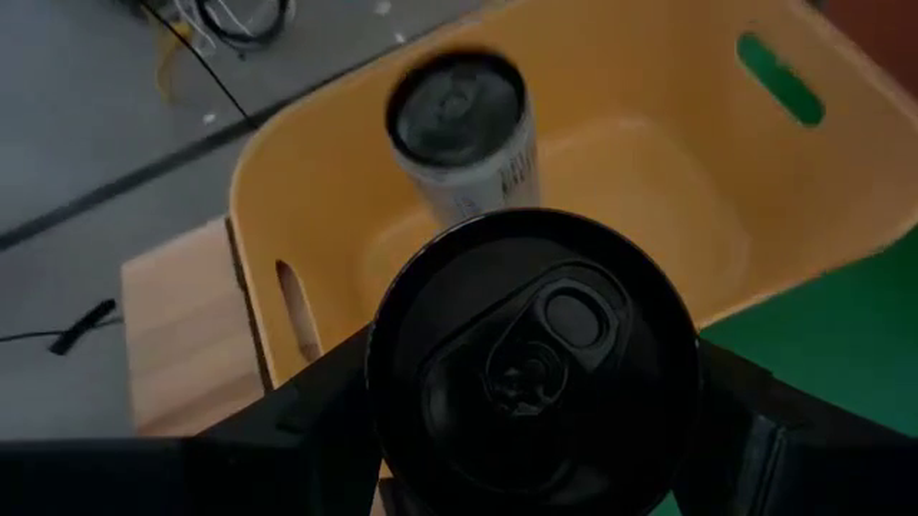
<question>Which way should the bin at (760, 191) slide to reach the farther side edge of the photo, left or right?</question>
<answer>left</answer>
<question>Which side, left or right, should the arm veer to deliberately nudge the bin at (760, 191)?</question>
<answer>right</answer>
